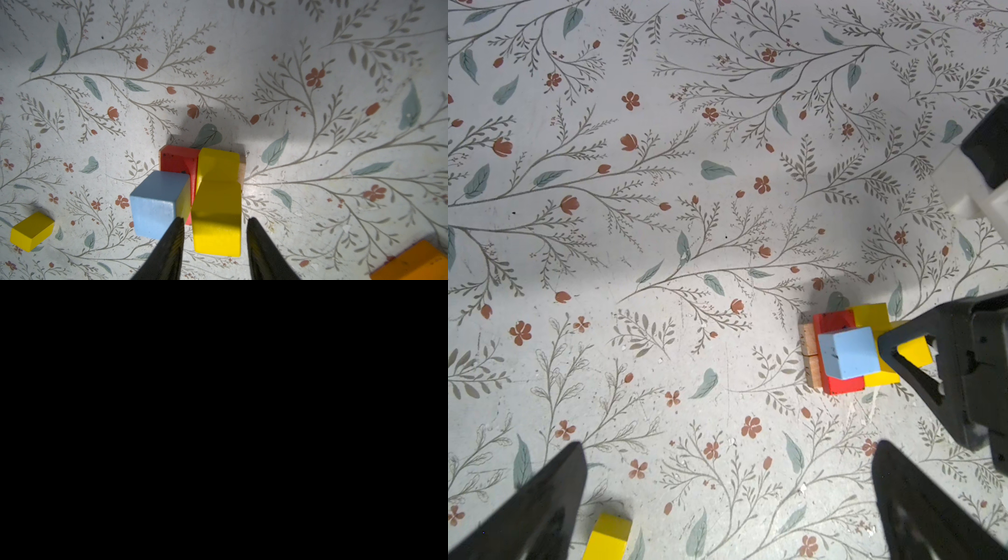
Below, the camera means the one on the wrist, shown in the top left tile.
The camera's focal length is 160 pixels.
> Would a 1.4 centimetres advance of the TCP along its approach vector fall short of the yellow brick at (219,162)?
yes
> Does the ray from the fingers go within 2.1 centimetres of the light-blue cube at (155,205)?
no
> The red brick at (178,160) closer than 6.9 centimetres to the fingertips?
yes
> For the hand to aim right at the yellow brick at (219,162), up or down according to its camera?
up
> the top yellow cube at (217,198) relative to the jaws, all three axes please
Roughly is fine. Say it as you would aloud.
zero centimetres to the right, one centimetre up, one centimetre forward
> Camera-to-light-blue cube at (155,205) range? Roughly is fine. Say it as you would aloud.
nine centimetres
